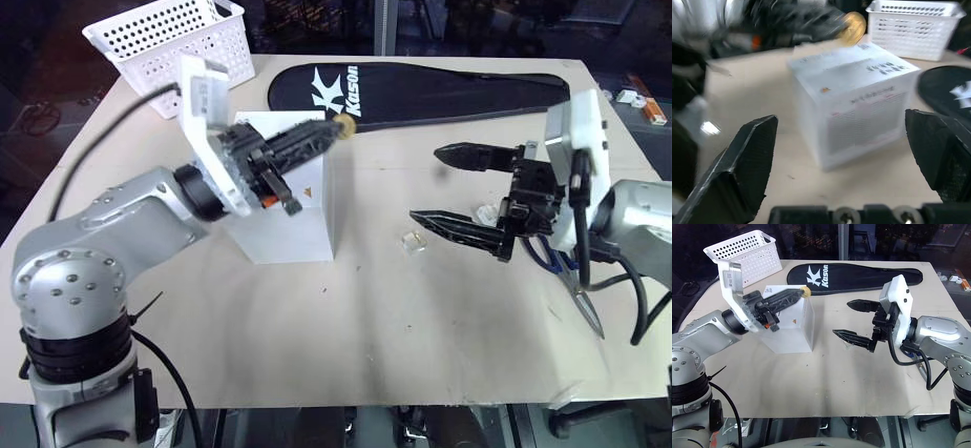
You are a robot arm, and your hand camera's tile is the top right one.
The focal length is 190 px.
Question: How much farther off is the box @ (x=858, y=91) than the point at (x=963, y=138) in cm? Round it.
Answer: About 18 cm

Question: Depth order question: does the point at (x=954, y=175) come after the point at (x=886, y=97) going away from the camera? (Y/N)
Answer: N

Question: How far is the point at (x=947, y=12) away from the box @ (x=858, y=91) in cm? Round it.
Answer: About 55 cm

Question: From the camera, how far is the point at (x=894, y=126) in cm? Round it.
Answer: About 32 cm

